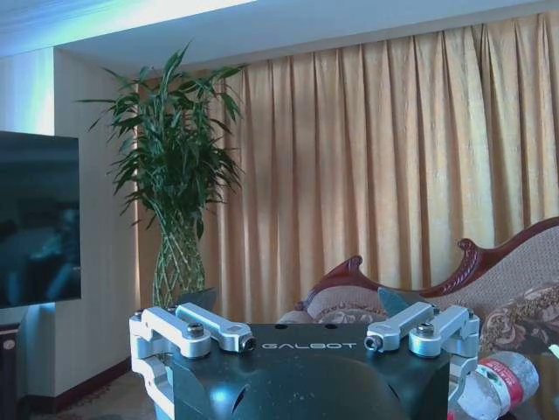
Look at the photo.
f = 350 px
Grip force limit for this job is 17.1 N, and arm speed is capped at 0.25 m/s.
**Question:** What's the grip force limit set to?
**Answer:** 17.1 N

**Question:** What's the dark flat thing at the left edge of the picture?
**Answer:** A TV screen

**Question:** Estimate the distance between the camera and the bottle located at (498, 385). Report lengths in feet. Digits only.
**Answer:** 1.4

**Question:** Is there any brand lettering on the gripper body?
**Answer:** Yes, it says GALBOT.

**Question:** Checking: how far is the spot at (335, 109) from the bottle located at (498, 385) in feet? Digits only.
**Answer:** 7.4

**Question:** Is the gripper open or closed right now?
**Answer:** The gripper is open, with its two fingers spread apart.

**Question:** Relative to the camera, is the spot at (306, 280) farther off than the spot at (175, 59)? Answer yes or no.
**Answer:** yes

